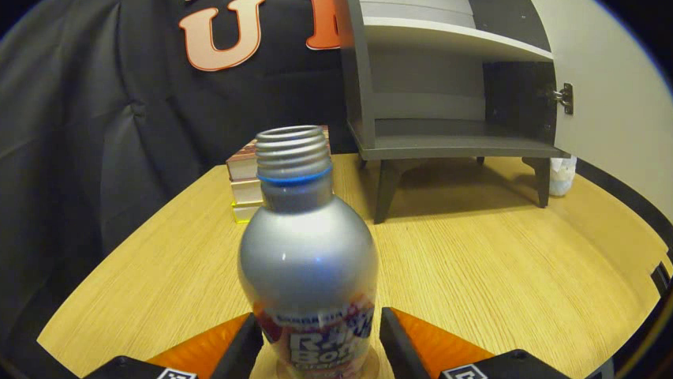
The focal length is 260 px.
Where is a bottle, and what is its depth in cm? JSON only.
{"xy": [308, 253], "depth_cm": 8.9}
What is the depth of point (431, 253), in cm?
32.8
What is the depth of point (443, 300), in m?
0.249
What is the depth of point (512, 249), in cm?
30.1
